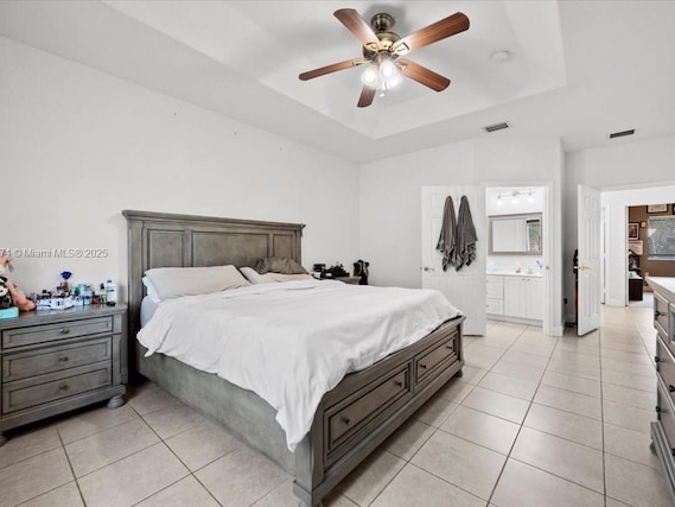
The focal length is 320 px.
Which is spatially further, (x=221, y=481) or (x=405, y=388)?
(x=405, y=388)

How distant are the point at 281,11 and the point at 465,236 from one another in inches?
128

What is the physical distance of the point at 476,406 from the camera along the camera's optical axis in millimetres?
2432

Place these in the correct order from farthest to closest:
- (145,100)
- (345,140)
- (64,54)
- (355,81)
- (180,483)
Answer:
1. (345,140)
2. (355,81)
3. (145,100)
4. (64,54)
5. (180,483)

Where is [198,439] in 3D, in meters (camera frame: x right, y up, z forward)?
(-0.87, -1.17, 2.02)

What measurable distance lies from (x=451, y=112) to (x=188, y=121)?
2.94 m

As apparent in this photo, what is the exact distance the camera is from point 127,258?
113 inches

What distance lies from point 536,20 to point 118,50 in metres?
3.19

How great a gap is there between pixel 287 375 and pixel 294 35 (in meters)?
2.78

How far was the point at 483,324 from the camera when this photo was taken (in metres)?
4.31

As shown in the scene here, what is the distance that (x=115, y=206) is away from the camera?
284 centimetres

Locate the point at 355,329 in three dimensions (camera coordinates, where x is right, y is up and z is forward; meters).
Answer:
(0.10, -0.43, 1.83)

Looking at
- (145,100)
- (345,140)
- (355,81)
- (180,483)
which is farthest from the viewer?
(345,140)

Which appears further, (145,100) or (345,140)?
(345,140)

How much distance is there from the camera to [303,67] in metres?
3.19

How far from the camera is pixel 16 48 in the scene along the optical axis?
2.37 m

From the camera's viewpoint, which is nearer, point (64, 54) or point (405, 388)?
point (405, 388)

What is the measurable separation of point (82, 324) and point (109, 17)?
2115 millimetres

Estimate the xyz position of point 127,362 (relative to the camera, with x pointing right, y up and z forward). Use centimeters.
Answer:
(-176, -91, 268)

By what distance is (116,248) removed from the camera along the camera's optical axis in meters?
2.84

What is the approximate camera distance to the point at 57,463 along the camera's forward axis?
5.88 ft

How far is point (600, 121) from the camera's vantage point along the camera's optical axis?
3.82 metres

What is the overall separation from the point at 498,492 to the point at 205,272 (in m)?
2.63
